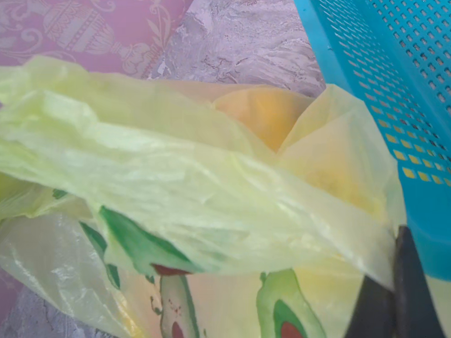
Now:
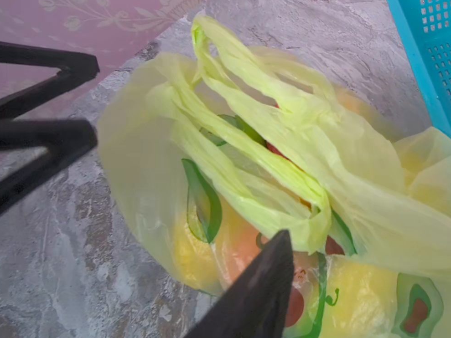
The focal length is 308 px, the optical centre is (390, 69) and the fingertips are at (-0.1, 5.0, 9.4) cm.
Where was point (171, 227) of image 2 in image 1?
[100, 289]
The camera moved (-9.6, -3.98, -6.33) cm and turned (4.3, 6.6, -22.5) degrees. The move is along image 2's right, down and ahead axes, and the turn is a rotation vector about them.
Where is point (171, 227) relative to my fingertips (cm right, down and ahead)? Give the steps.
Match in image 1: (100, 289)
Lens distortion: small
Without the rotation = (100, 289) rotated by (-4.3, -6.6, 22.5) degrees = (-77, 197)
Disparity in x = -77 - 171 = -248 px
Pixels from centre = -77 - 390 = -467 px
Depth = (focal length × move right - pixels from centre × move ahead) / disparity = (308 × (-9.6) - (-467) × (-6.33)) / (-248) = (-2956.8 - 2956.11) / (-248) = -5912.91 / (-248) = 23.8 cm
Right of the camera ≈ -17.0 cm
Down from the camera ≈ 11.5 cm
From the fingertips = (right, down, depth) - fingertips = (-17.0, 11.5, 23.8) - (-0.1, 5.0, 9.4) = (-16.9, 6.5, 14.4) cm
Would closing now pinch that exact spot? no
